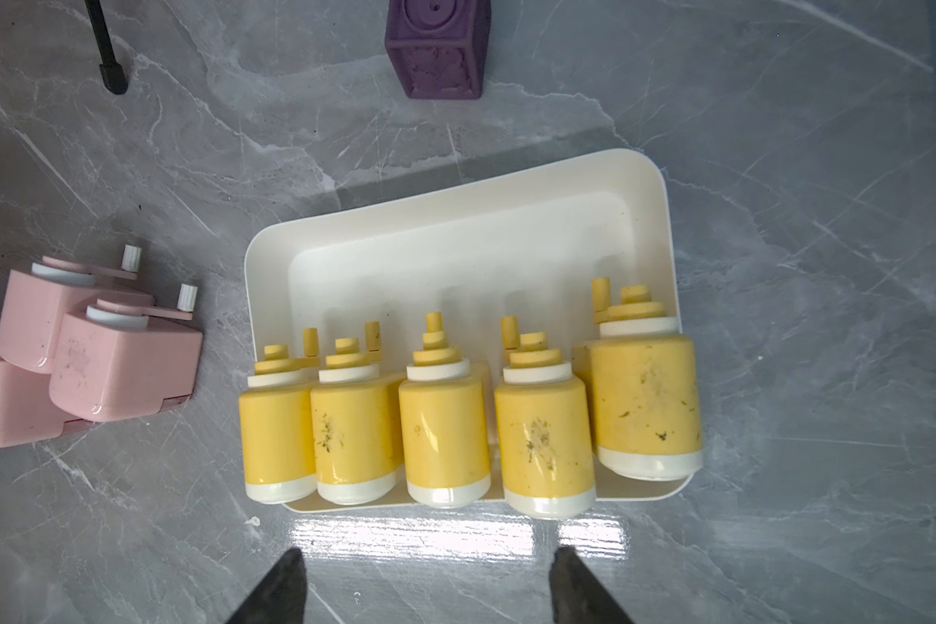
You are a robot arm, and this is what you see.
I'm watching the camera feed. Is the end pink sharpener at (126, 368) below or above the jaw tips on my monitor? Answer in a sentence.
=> In the shot, the end pink sharpener at (126, 368) is above the jaw tips.
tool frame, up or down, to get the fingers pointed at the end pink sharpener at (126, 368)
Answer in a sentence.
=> For pointing at the end pink sharpener at (126, 368), the required vertical shift in the gripper's frame is down.
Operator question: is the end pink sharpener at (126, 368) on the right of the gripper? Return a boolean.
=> False
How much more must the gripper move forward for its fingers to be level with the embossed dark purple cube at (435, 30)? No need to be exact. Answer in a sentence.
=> Along the gripper's pointing direction, the embossed dark purple cube at (435, 30) lies ahead of the fingertips by 9 inches.
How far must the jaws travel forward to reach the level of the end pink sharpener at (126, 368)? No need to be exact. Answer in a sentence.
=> The approach depth from the fingertips to the end pink sharpener at (126, 368) is about 7 inches.
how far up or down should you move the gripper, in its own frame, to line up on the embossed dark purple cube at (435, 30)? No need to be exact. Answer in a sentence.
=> For the arm to point straight at the embossed dark purple cube at (435, 30), its up/down shift in gripper coordinates is 5 inches up.
